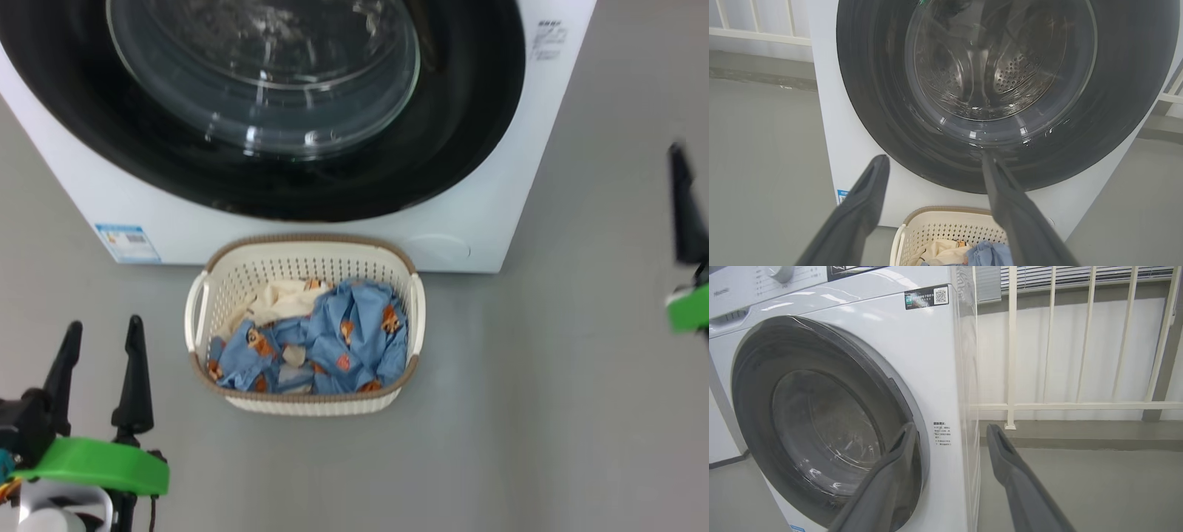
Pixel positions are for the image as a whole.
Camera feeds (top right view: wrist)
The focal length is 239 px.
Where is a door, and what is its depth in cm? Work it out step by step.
Position in the image: (1123, 46)
Endpoints: (842, 72), (1167, 72)
Size in pixels = 1167 - 842 = 325 px
True size ~ 46.2 cm
Distance from the camera = focal length * true size / size in pixels = 239 * 46.2 / 325 = 34.0 cm
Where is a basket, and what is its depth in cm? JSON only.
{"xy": [943, 228], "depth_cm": 53.3}
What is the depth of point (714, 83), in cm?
117.6
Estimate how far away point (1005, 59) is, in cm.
40.7
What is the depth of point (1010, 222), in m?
0.076
